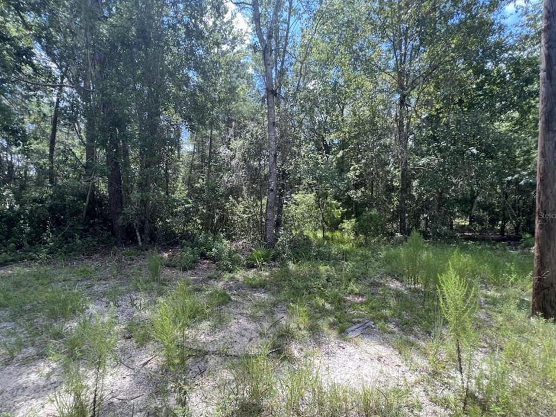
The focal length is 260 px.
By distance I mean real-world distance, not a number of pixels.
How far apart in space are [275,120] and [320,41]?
3845 mm

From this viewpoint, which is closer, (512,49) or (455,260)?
(455,260)

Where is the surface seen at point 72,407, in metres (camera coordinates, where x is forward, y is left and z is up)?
(1.55, 1.30, -1.26)

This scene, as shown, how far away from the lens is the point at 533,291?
9.50ft

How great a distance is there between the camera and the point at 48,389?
1.82 m

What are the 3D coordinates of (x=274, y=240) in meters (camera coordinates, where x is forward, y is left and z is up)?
(6.38, 0.10, -0.80)

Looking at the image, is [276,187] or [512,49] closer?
[276,187]

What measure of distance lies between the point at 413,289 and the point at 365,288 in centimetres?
68

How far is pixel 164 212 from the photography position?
22.4ft

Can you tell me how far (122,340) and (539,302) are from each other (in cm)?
443

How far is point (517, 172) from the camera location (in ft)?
25.5

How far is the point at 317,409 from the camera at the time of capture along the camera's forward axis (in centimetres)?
167

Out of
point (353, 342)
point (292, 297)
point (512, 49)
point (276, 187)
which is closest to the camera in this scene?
point (353, 342)

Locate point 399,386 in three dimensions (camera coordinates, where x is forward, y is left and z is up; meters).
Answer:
(1.89, -0.91, -1.33)

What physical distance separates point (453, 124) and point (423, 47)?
2632 mm

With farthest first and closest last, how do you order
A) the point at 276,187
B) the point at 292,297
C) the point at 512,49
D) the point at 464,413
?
1. the point at 512,49
2. the point at 276,187
3. the point at 292,297
4. the point at 464,413

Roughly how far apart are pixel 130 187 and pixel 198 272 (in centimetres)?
334

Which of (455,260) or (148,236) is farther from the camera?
(148,236)

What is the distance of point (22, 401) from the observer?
1703 millimetres

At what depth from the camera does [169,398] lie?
176cm

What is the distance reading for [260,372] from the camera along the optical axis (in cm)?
185

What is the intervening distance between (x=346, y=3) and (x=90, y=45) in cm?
722

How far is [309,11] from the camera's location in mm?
7688
